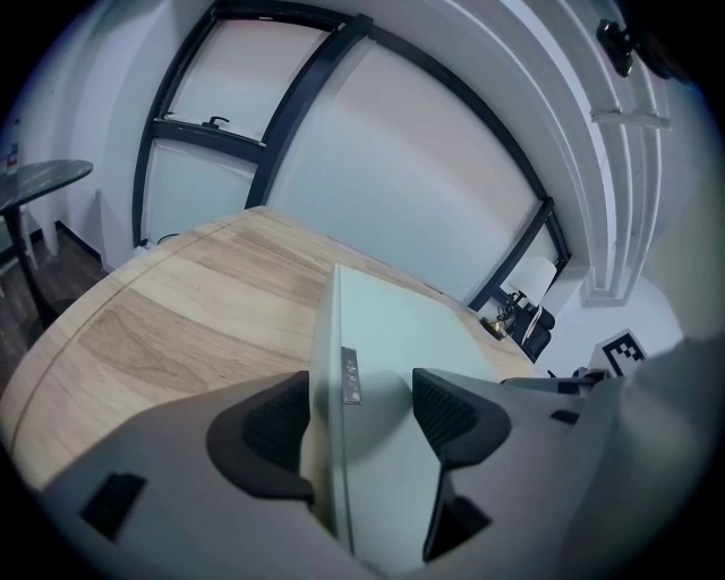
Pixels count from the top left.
<question>Point to the box, then give the depth in metres. Not visible? Then just say unknown.</question>
<answer><385, 373>, 0.104 m</answer>
<question>What's the depth to the spot at <298, 432>?</question>
<answer>0.069 m.</answer>
